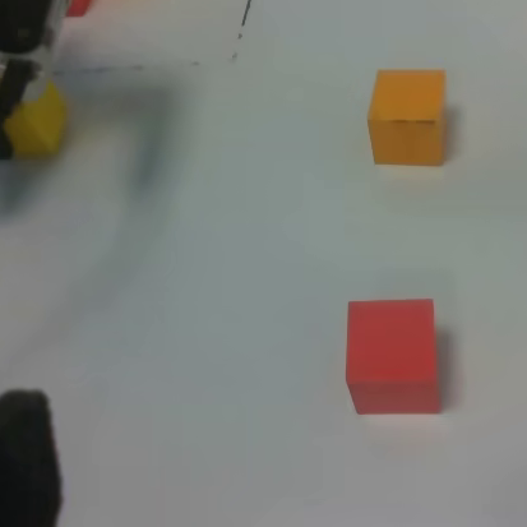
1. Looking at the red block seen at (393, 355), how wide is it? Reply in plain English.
I'd estimate 4.1 cm.
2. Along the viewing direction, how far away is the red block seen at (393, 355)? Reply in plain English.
Maybe 34.9 cm.
